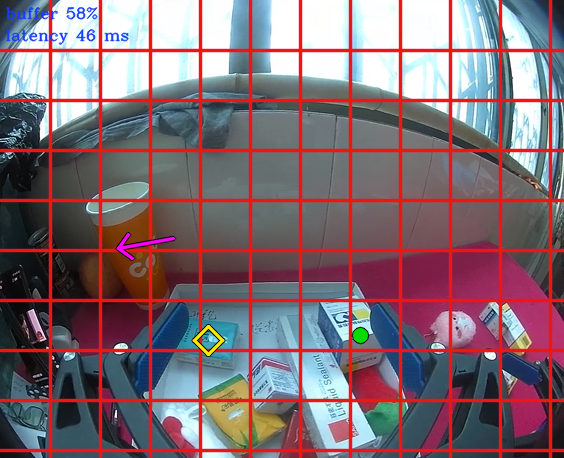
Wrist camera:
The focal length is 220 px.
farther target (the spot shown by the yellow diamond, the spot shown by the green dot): spot shown by the yellow diamond
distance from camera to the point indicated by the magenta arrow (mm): 196
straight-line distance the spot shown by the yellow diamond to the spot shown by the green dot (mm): 157
